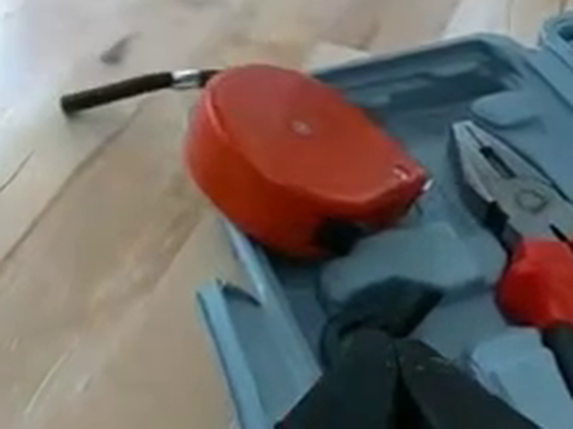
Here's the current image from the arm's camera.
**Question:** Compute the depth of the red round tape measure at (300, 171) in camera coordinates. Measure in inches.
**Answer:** Approx. 8.4 in.

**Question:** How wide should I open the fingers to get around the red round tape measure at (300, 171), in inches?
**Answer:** Approx. 2.5 in.

